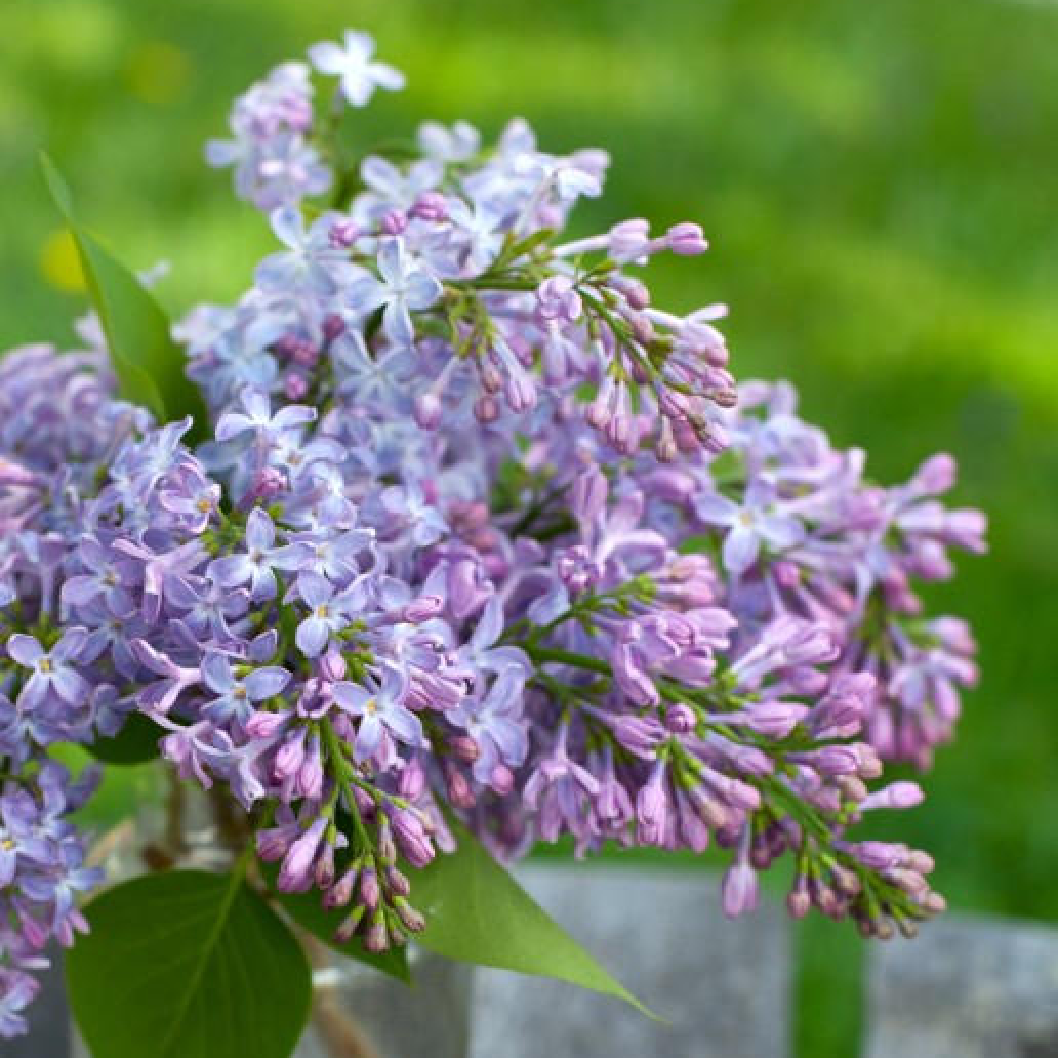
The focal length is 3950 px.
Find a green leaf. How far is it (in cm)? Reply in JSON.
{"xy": [130, 320], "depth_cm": 75.7}
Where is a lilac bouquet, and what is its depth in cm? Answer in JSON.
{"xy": [308, 626], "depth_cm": 68.2}
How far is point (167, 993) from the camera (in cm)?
75.1
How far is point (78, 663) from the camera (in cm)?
70.7
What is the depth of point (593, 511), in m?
0.732
